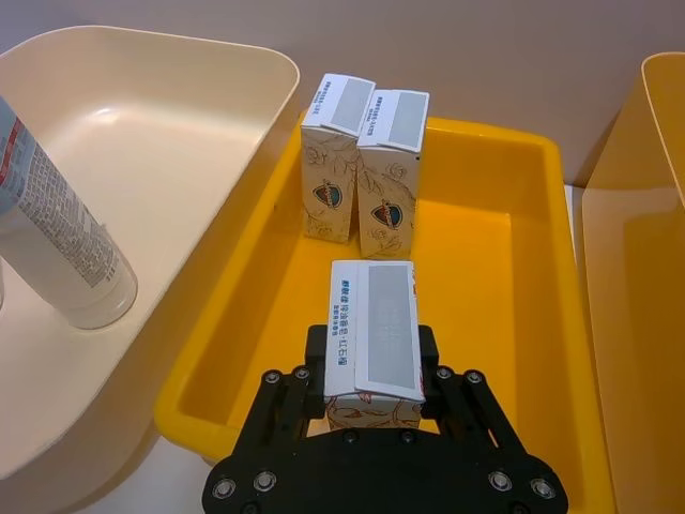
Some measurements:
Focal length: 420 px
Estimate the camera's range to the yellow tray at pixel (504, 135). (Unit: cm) ~29.1 cm
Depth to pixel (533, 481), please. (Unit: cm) ~10.9 cm
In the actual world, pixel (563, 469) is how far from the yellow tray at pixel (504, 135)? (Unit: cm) ~21.0 cm
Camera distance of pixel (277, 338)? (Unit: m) ~0.268 m
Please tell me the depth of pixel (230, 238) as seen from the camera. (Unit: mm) ~246 mm
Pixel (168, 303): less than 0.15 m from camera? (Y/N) N
